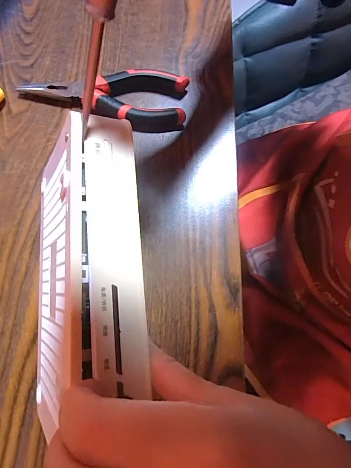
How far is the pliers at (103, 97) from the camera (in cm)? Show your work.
Edges: (18, 94), (182, 109)
True size parallel to the image plane ≈ 15.5 cm
Size in pixels = √((182 - 18)² + (109 - 94)²) = 165 px
Focal length ≈ 300 px
Distance = focal length × true size / size in pixels = 300 × 15.5 / 165 = 28.2 cm
